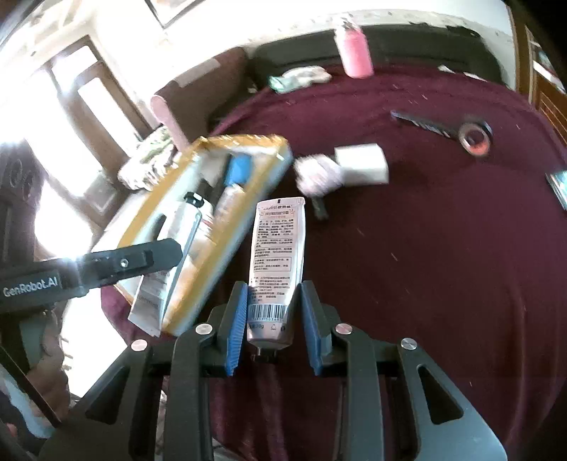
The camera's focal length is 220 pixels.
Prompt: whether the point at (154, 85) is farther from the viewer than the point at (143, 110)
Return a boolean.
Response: false

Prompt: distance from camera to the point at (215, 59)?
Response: 1228 millimeters

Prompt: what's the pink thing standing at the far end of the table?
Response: a pink bottle

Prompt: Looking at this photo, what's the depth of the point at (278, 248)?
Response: 132 millimeters

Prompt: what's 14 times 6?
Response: 84

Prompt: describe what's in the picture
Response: A black gripper holds a labelled bottle over a table with a dark maroon cloth, with a tray of bottles and a few other small items around it.

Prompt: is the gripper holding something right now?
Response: Yes, it has a bottle with a printed label between its jaws.

